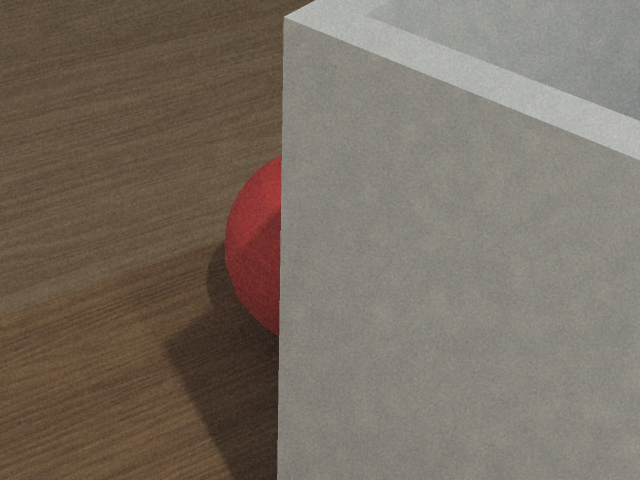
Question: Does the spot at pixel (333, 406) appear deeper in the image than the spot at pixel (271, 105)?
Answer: No.

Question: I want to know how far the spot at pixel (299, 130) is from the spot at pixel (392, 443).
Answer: About 3.1 in.

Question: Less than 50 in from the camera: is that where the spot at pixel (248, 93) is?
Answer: No.

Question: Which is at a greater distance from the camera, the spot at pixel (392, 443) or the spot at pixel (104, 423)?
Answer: The spot at pixel (104, 423).

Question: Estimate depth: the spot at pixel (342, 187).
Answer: About 8.3 in.

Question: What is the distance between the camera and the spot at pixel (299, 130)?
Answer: About 8.3 in.

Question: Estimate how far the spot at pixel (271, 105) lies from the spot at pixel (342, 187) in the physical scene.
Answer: About 81.2 in.

